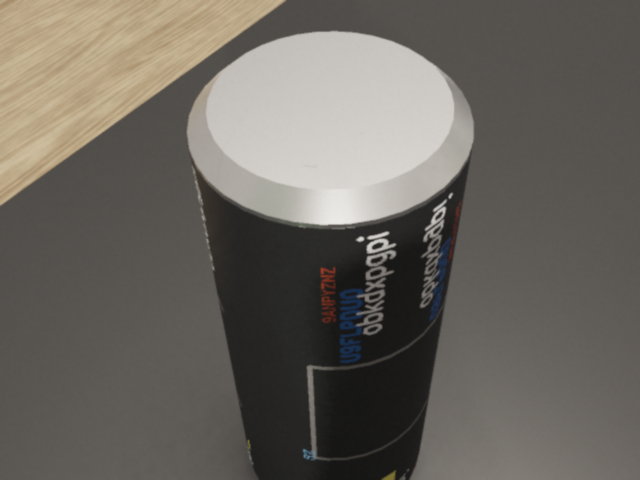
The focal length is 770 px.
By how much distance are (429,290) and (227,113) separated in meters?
0.052

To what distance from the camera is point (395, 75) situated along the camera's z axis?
145 mm

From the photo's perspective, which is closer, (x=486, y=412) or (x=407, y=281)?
(x=407, y=281)

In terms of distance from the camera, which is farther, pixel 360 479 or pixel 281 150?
pixel 360 479

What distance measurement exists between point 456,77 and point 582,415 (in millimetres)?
178

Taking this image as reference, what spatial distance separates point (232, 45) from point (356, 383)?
25.8 cm

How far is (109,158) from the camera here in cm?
32.9

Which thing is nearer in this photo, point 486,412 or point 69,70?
point 486,412

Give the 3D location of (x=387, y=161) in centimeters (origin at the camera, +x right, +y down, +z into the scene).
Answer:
(1.1, -1.3, 12.9)

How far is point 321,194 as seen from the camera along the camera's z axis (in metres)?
0.125

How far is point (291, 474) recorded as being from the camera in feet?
0.664

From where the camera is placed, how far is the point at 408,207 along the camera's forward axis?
0.127m

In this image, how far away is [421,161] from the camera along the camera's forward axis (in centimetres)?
12.9

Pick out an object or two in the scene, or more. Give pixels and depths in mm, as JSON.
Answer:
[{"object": "can", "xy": [331, 245], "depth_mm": 129}]

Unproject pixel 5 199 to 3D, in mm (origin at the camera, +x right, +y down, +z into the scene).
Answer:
(-543, -70, 1326)

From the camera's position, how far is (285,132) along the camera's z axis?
135 mm

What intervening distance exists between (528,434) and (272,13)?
25.6 centimetres

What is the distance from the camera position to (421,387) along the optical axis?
0.185 meters
